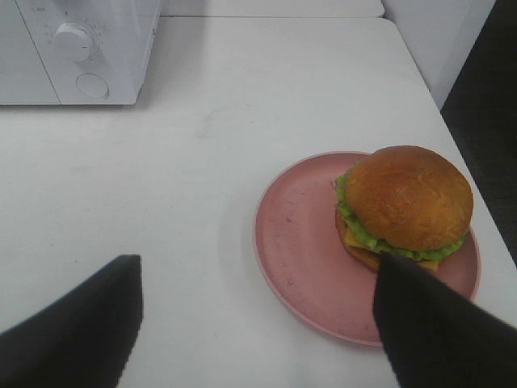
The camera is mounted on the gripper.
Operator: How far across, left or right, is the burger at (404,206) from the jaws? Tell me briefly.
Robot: My estimate is 11.5cm right.
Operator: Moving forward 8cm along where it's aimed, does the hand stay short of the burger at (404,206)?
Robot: Yes
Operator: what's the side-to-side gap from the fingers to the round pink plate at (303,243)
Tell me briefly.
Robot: Around 4.8cm right.
